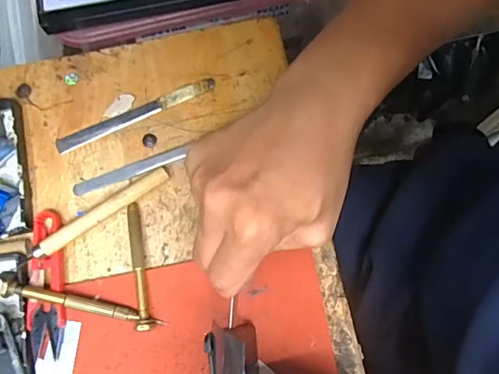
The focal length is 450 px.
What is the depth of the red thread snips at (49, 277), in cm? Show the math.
Edges: (45, 210), (44, 354)
True size across the view: about 10.1 cm
Size in pixels = sqrt((45 - 44)^2 + (354 - 210)^2) = 144 px
Depth = focal length * true size / size in pixels = 450 * 10.1 / 144 = 31.6 cm
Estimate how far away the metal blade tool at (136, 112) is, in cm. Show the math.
Edges: (57, 148), (214, 82)
True size across the view: about 13.1 cm
Size in pixels = sqrt((214 - 57)^2 + (148 - 82)^2) = 170 px
Depth = focal length * true size / size in pixels = 450 * 13.1 / 170 = 34.7 cm
